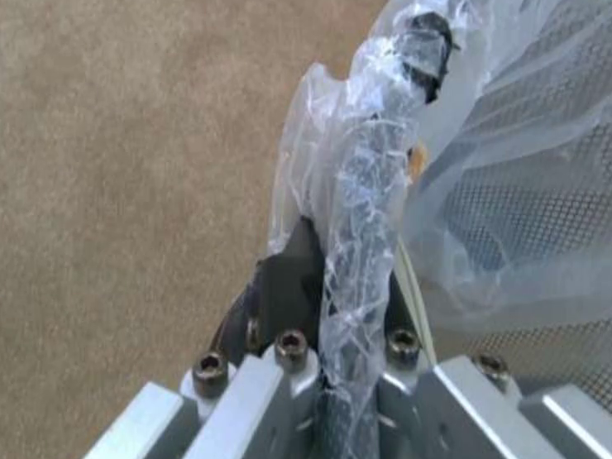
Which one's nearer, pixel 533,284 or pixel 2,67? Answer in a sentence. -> For pixel 533,284 versus pixel 2,67, closer to the camera is pixel 533,284.
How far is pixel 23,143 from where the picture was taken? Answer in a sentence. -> From the viewpoint of this photo, pixel 23,143 is 468 mm away.
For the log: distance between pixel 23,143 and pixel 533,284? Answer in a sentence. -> Between pixel 23,143 and pixel 533,284, the distance is 532 mm.
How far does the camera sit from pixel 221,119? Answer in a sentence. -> Relative to the camera, pixel 221,119 sits at a depth of 609 mm.
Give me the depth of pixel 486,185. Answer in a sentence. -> The camera sees pixel 486,185 at a depth of 213 mm.
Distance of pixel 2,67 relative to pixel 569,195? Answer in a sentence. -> The straight-line distance between pixel 569,195 and pixel 2,67 is 607 mm.
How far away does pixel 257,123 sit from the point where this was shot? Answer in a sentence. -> Pixel 257,123 appears at a camera distance of 637 mm.
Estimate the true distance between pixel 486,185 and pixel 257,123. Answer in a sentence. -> As the crow flies, pixel 486,185 to pixel 257,123 is 469 mm.
